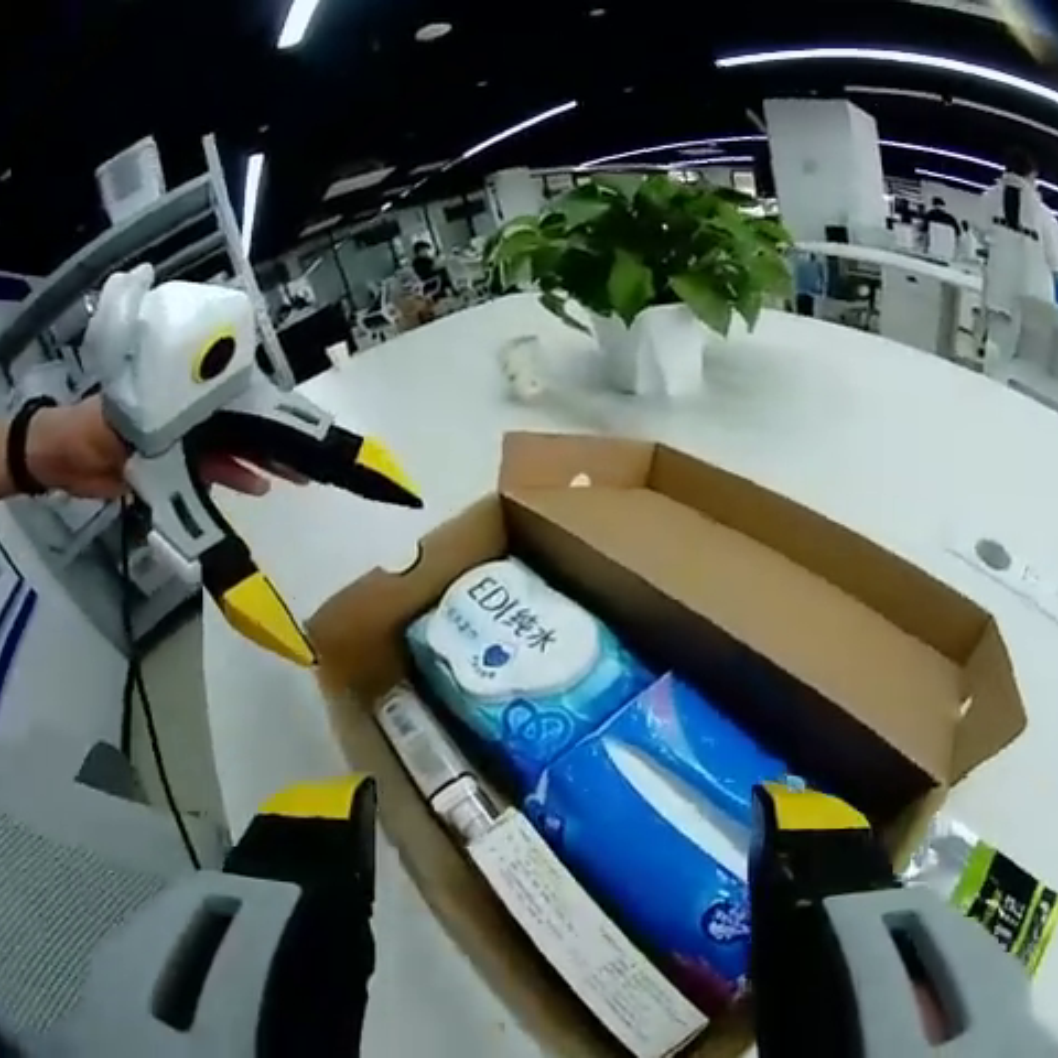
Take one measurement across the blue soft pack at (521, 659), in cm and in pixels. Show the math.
True size ≈ 8.7 cm
Endpoints: (458, 716), (581, 606)
Apparent size = √((581 - 458)² + (716 - 606)²) = 165 px
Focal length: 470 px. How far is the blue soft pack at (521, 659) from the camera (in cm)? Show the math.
Depth = focal length × true size / apparent size = 470 × 8.7 / 165 = 24.8 cm
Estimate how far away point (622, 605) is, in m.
0.24
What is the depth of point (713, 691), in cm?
20.5
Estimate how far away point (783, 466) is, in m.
0.41
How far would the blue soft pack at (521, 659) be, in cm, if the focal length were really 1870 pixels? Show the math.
Depth = focal length × true size / apparent size = 1870 × 8.7 / 165 = 98.6 cm
